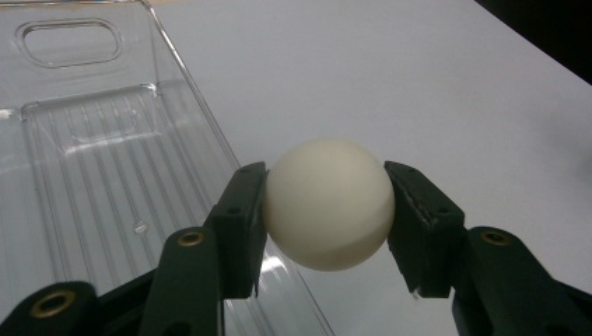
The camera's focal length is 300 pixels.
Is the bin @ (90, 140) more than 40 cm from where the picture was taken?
no

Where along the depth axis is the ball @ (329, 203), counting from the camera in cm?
The distance between the lens and the ball @ (329, 203) is 6.9 cm.

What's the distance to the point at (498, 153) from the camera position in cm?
Looking through the camera, the point at (498, 153) is about 31.6 cm away.

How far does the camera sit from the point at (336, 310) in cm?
From the viewpoint of this photo, the point at (336, 310) is 19.1 cm away.

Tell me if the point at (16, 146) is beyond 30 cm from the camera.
no

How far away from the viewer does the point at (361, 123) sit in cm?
Relative to the camera, the point at (361, 123) sits at a depth of 29.1 cm.

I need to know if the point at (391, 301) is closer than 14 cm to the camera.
no

